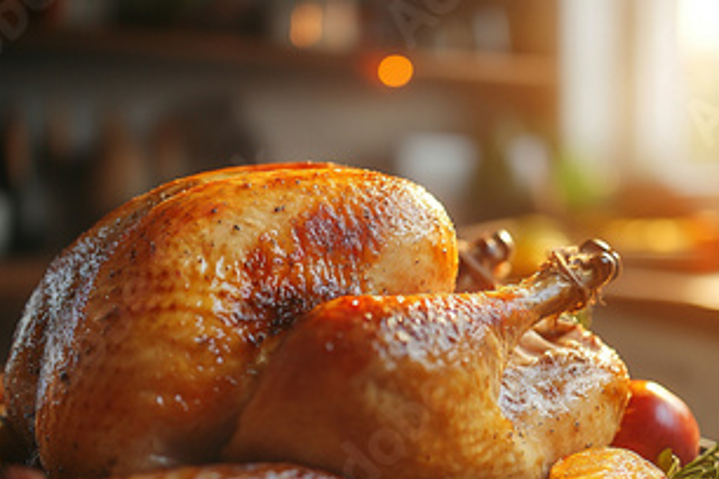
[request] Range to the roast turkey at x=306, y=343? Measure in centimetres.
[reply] 66.7
